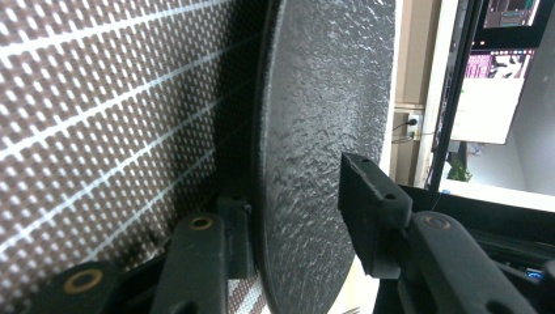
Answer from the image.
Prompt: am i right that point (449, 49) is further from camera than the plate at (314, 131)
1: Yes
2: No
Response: 1

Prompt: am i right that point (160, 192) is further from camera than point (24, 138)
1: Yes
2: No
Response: 1

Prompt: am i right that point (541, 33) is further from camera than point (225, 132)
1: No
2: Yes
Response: 2

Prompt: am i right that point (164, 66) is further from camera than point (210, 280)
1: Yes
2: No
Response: 1

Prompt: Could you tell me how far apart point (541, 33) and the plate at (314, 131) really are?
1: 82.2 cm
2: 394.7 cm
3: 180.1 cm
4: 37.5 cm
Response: 3

